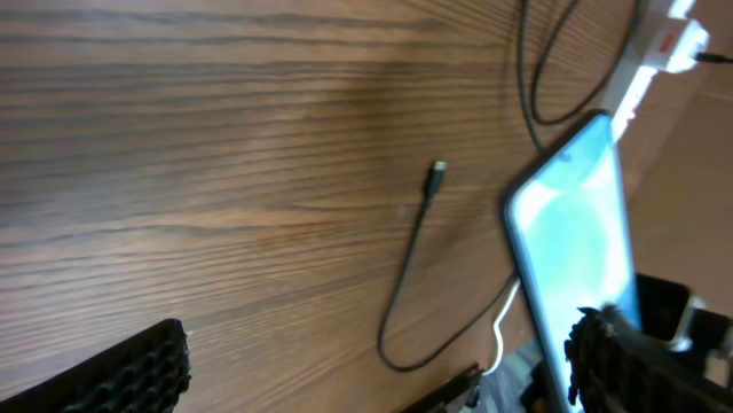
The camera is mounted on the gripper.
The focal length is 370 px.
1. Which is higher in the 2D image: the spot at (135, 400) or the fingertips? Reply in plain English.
In the 2D image, the fingertips appear higher than the spot at (135, 400).
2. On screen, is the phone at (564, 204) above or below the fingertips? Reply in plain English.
In the picture, the phone at (564, 204) is above the fingertips.
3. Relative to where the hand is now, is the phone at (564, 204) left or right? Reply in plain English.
Relative to the end effector, the phone at (564, 204) falls on the right.
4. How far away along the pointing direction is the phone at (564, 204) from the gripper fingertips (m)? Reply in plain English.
In the gripper's forward direction, the gap from the tips to the phone at (564, 204) measures 0.066m.
